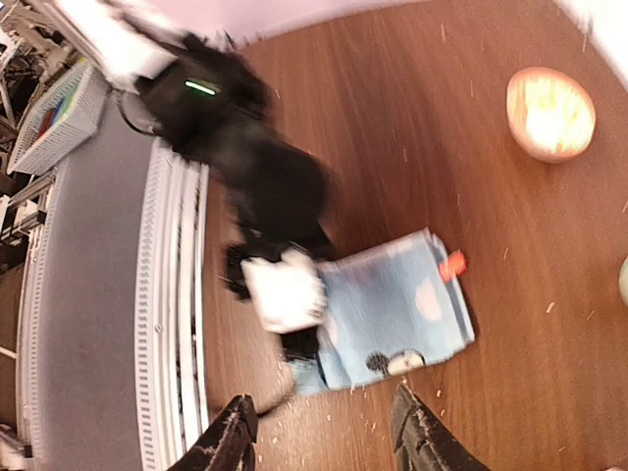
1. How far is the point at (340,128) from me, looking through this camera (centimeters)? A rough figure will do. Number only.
45
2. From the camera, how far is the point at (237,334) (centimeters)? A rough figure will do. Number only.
39
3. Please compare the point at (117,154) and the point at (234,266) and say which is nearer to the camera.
point at (234,266)
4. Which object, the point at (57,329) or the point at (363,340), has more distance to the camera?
point at (57,329)
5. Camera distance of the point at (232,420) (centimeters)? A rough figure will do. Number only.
8
